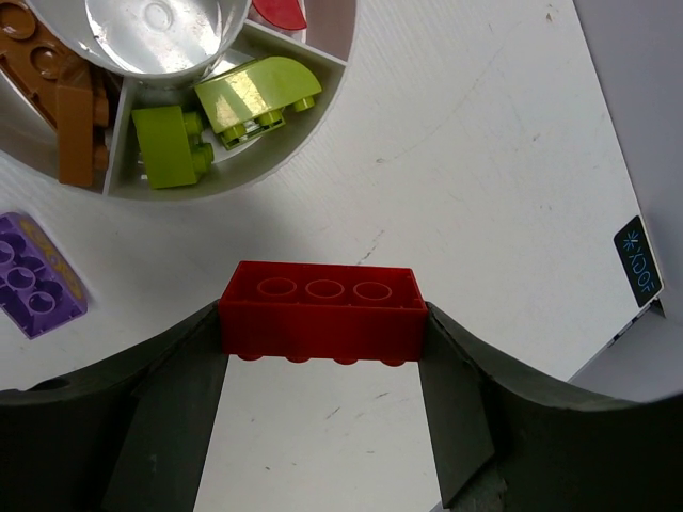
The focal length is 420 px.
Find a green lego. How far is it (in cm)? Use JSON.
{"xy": [176, 157], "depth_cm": 16.8}
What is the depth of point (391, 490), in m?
0.399
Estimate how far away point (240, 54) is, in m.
0.175
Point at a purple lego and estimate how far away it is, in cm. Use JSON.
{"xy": [41, 290], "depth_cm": 21.9}
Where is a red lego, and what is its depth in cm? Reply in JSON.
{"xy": [297, 312], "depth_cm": 12.7}
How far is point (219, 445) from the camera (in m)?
0.315
